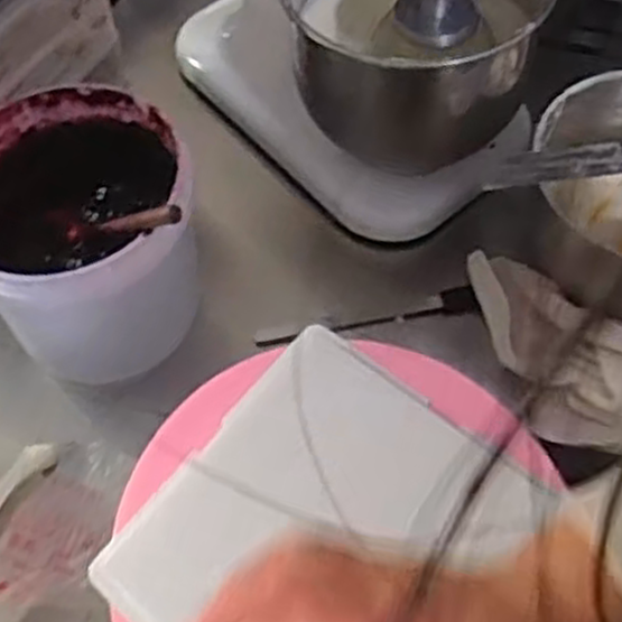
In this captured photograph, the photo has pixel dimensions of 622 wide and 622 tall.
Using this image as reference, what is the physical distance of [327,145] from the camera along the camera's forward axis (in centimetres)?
82.5

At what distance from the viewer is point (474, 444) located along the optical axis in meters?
0.613

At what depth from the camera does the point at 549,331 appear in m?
0.778

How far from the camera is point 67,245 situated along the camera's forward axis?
711 mm

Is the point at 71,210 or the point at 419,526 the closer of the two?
the point at 419,526

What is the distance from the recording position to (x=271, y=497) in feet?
1.948

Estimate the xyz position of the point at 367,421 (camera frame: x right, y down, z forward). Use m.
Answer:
(0.036, 0.071, 0.615)

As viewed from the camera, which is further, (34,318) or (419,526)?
(34,318)

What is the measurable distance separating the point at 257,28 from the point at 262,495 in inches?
20.04

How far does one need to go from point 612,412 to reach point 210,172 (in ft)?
1.584

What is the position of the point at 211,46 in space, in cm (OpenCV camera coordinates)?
(-10.5, -27.9, 91.7)

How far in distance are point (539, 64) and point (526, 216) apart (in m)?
0.197

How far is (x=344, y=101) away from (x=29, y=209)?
0.281 meters

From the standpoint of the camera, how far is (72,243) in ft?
2.321

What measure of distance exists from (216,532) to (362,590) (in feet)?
0.705

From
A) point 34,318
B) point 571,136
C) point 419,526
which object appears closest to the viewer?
point 419,526

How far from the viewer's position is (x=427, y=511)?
1.963 feet

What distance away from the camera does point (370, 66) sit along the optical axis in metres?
0.669

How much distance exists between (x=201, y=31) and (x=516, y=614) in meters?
0.709

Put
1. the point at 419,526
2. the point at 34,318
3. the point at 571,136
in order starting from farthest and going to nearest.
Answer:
the point at 571,136
the point at 34,318
the point at 419,526

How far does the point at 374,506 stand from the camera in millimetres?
599

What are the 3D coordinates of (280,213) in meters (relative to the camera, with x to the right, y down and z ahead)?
(-0.035, -0.112, 1.020)

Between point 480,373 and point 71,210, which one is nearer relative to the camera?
point 71,210
